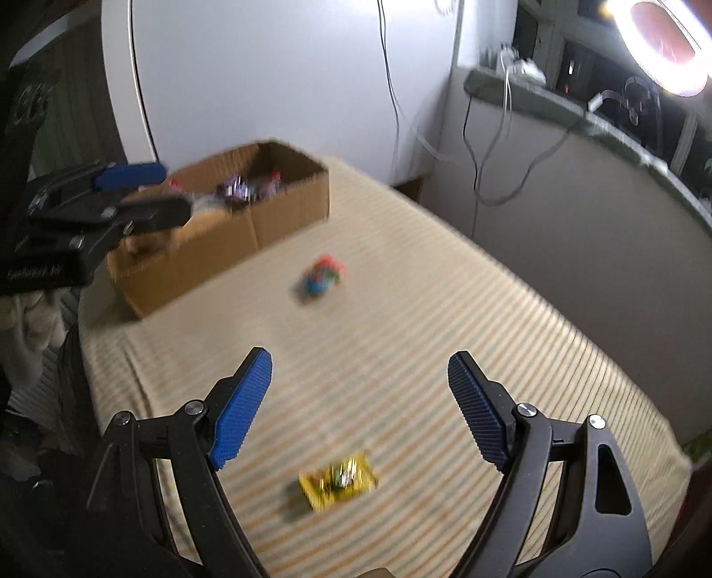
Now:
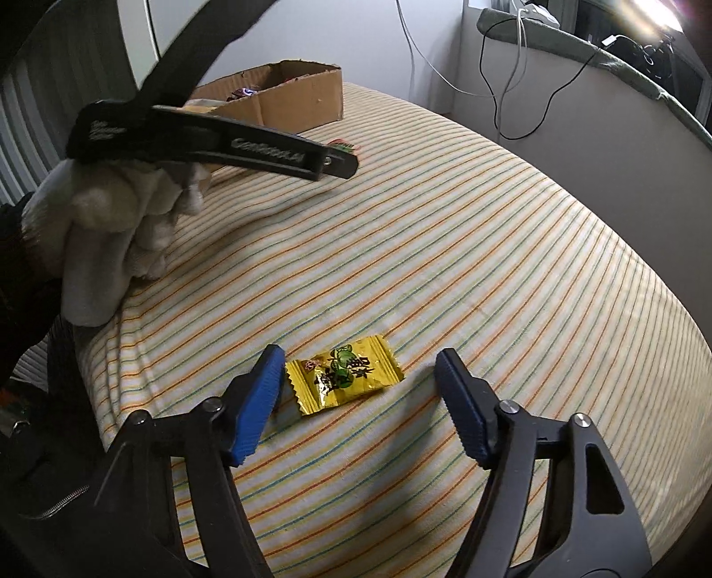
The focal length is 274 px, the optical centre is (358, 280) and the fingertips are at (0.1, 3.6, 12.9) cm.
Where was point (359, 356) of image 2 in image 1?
[348, 469]
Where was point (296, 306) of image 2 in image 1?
[300, 431]
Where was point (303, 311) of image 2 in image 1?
[307, 436]
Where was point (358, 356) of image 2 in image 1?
[347, 469]
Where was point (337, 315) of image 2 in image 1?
[332, 438]
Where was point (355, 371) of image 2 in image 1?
[346, 479]
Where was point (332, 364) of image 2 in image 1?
[330, 476]
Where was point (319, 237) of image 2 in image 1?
[314, 373]
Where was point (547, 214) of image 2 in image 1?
[508, 328]
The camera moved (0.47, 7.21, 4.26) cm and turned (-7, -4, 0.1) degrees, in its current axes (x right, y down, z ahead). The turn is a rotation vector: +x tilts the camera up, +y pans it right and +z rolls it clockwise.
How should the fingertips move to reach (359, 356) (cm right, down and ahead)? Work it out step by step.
Match in image 1: (348, 469)
Lens distortion: too large to triangulate
Depth by eye ≈ 11.9 cm
Right of the camera = (x - centre x) * depth / focal length = (359 - 358) * 11.9 / 274 = 0.0 cm
Down from the camera = (y - centre y) * depth / focal length = (356 - 280) * 11.9 / 274 = 3.3 cm
From the fingertips = (right, down, depth) - fingertips = (0.0, 3.3, 11.9) - (0.1, 3.6, 12.9) = (-0.1, -0.3, -1.0) cm
Between the fingers? yes
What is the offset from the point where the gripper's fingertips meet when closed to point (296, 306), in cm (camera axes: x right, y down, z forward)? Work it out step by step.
Match in image 1: (300, 431)
Lens distortion: too large to triangulate
Depth by eye ≈ 14.0 cm
Right of the camera = (x - centre x) * depth / focal length = (296 - 358) * 14.0 / 274 = -3.2 cm
Down from the camera = (y - centre y) * depth / focal length = (306 - 280) * 14.0 / 274 = 1.3 cm
From the fingertips = (right, down, depth) - fingertips = (-3.2, 1.3, 14.0) - (0.1, 3.6, 12.9) = (-3.3, -2.3, 1.1) cm
Between the fingers? no
